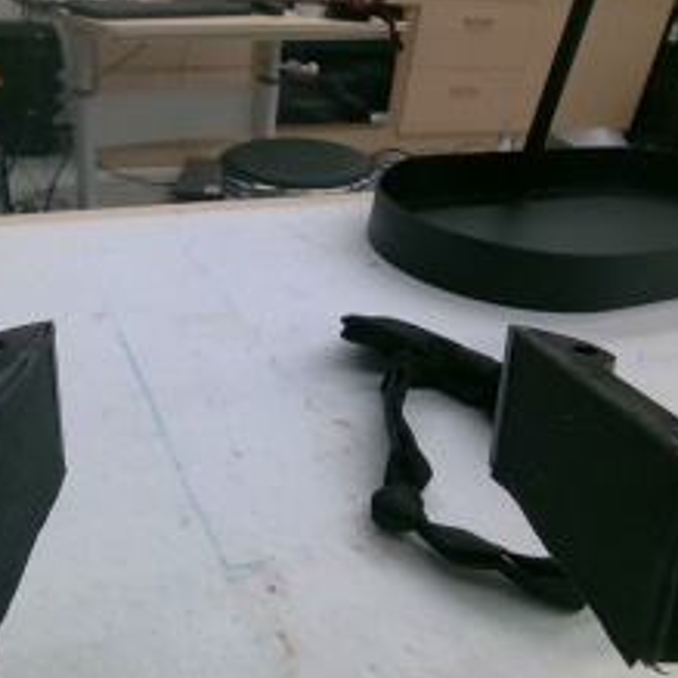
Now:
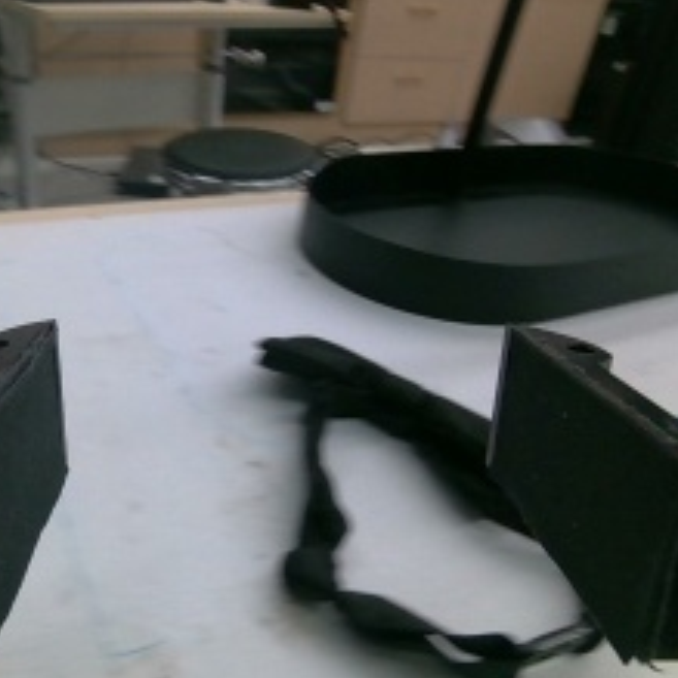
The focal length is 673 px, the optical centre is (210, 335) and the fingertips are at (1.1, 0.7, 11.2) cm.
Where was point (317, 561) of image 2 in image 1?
[406, 497]
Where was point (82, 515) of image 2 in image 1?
[191, 459]
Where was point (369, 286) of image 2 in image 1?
[438, 276]
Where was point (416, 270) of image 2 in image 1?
[483, 261]
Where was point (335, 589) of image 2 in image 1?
[423, 520]
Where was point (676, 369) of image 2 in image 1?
out of view
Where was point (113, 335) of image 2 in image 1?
[204, 314]
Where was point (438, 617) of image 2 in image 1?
[512, 547]
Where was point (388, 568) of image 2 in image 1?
[465, 509]
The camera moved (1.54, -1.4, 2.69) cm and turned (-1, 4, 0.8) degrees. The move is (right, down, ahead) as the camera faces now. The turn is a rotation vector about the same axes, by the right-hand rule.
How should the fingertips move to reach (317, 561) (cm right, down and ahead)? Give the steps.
In image 1: (406, 497)
Lens distortion: small
With the camera's turn undone = (406, 497) rotated by (1, -4, -0.8) degrees = (357, 480)
Parallax in y = 480 - 561 = -81 px
Pixels from centre = 480 - 335 = 145 px
Depth = (focal length × move down - pixels from centre × move ahead) / parallax = (673 × (-1.4) - 145 × 2.69) / (-81) = (-942.2 - 390.05) / (-81) = -1332.25 / (-81) = 16.4 cm
Right of the camera = (x - centre x) × depth / focal length = (317 - 210) × 16.4 / 673 = 2.6 cm
Down from the camera = (y - centre y) × depth / focal length = (561 - 335) × 16.4 / 673 = 5.5 cm
From the fingertips = (right, down, depth) - fingertips = (2.6, 5.5, 16.4) - (1.1, 0.7, 11.2) = (1.5, 4.8, 5.2) cm
Would closing now pinch that exact spot? no
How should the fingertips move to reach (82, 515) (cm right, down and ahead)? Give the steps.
In image 1: (191, 459)
Lens distortion: small
With the camera's turn undone = (191, 459) rotated by (1, -4, -0.8) degrees = (146, 448)
Parallax in y = 448 - 515 = -67 px
Pixels from centre = 448 - 335 = 113 px
Depth = (focal length × move down - pixels from centre × move ahead) / parallax = (673 × (-1.4) - 113 × 2.69) / (-67) = (-942.2 - 303.97) / (-67) = -1246.17 / (-67) = 18.6 cm
Right of the camera = (x - centre x) × depth / focal length = (82 - 210) × 18.6 / 673 = -3.5 cm
Down from the camera = (y - centre y) × depth / focal length = (515 - 335) × 18.6 / 673 = 5.0 cm
From the fingertips = (right, down, depth) - fingertips = (-3.5, 5.0, 18.6) - (1.1, 0.7, 11.2) = (-4.6, 4.3, 7.4) cm
Would closing now pinch that exact spot? no
